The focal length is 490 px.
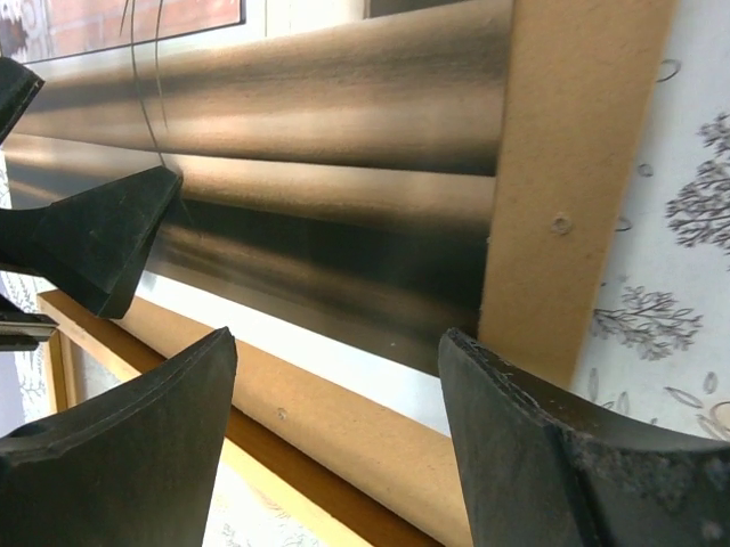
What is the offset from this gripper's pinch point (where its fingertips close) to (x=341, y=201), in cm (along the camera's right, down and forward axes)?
(0.1, -4.5, 2.1)

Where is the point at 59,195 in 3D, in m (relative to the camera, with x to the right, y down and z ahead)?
(-0.204, -0.052, 0.317)

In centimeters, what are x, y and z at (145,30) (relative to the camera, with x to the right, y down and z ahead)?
(-10.2, -11.3, 22.2)

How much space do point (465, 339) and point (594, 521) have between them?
0.07m

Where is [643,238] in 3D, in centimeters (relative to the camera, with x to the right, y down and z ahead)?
(6.6, -0.8, 12.1)

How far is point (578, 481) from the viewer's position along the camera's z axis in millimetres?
64

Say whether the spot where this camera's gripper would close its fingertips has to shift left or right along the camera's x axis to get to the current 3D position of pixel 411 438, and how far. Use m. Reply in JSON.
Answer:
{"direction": "right", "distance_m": 0.025}

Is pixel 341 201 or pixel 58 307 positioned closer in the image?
pixel 341 201

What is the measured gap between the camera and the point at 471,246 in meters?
0.14

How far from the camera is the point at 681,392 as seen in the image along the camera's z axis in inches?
4.81

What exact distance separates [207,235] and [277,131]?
6.6cm

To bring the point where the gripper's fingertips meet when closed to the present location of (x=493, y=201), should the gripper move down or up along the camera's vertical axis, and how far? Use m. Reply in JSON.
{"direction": "up", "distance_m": 0.040}

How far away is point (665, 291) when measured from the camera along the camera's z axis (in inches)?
4.73

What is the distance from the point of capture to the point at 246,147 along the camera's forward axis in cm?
19.5

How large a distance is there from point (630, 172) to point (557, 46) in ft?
0.11

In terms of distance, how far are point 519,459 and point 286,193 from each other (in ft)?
0.43

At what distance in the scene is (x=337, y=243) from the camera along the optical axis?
175 millimetres

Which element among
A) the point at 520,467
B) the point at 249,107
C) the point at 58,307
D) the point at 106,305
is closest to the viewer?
the point at 520,467

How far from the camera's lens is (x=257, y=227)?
0.655ft

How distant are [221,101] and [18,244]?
4.95 inches

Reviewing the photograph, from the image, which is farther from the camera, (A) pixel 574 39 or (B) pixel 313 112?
(B) pixel 313 112

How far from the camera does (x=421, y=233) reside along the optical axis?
0.15 meters

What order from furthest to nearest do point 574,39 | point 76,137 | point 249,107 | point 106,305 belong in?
point 76,137, point 106,305, point 249,107, point 574,39

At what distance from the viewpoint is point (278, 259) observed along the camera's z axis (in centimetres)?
19.5

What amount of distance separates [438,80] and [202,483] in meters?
0.12

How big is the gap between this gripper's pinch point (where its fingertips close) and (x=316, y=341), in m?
0.04

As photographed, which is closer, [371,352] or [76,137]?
[371,352]
